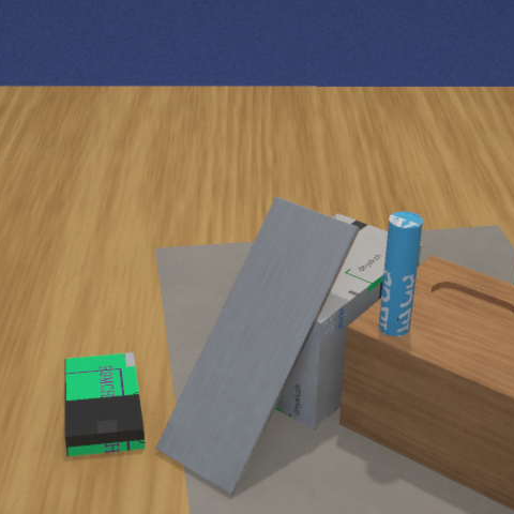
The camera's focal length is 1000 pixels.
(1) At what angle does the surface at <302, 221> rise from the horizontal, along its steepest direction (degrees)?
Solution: 47°
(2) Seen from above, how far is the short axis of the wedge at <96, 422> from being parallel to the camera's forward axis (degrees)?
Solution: 80°
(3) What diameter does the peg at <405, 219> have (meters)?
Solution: 0.016 m
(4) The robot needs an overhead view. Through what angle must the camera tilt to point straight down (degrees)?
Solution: 58°
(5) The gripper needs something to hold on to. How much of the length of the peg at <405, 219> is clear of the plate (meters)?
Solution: 0.065 m
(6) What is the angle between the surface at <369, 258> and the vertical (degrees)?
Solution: 90°
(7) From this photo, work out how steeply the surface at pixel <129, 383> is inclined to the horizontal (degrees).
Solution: 9°
